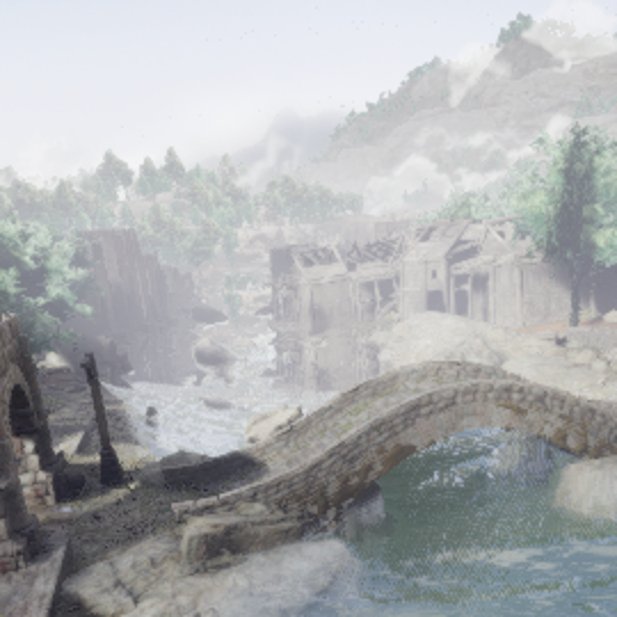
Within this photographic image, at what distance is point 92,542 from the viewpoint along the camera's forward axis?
21.5m

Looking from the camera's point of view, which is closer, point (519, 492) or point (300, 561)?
point (300, 561)

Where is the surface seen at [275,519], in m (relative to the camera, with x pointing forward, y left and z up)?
(21.71, 0.99, -6.52)

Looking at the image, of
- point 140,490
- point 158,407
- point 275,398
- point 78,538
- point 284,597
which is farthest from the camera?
point 275,398

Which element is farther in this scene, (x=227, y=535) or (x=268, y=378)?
(x=268, y=378)

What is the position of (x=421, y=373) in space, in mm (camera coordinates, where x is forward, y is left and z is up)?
(27561, -4366, -2618)

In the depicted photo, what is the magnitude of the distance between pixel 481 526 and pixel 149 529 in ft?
36.0

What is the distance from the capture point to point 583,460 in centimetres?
2575

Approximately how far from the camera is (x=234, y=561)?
66.2ft

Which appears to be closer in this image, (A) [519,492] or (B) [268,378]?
(A) [519,492]

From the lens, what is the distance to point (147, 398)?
166 ft

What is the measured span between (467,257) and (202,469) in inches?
2009

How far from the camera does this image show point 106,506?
24.7 m

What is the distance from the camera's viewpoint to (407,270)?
72.1 metres

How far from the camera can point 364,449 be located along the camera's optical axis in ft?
76.3

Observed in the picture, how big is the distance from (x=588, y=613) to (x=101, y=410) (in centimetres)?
1805

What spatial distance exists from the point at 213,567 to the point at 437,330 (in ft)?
123

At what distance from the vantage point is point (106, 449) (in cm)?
2731

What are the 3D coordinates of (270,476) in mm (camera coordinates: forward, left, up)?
(24610, 1241, -5845)

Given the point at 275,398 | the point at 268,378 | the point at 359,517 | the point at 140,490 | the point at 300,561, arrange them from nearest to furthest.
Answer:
the point at 300,561 → the point at 359,517 → the point at 140,490 → the point at 275,398 → the point at 268,378

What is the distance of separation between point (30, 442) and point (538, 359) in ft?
90.1

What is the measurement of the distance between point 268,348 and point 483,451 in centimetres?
4736

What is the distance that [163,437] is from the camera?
38.3 metres
